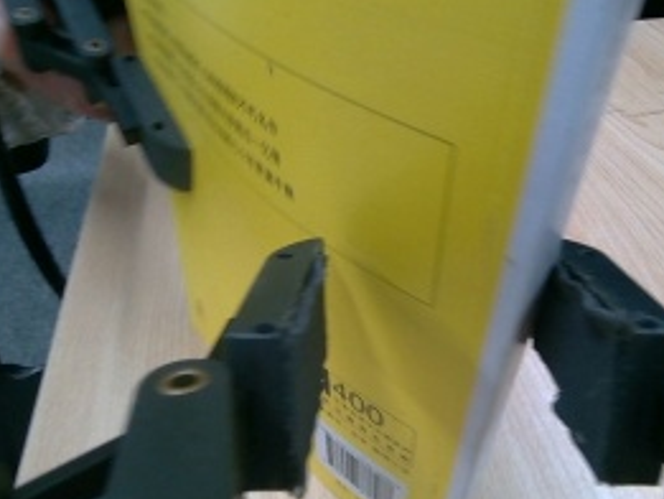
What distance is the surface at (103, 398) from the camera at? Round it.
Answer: 23 cm
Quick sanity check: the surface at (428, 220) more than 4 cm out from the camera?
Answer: Yes
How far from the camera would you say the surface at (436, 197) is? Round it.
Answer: 10 cm
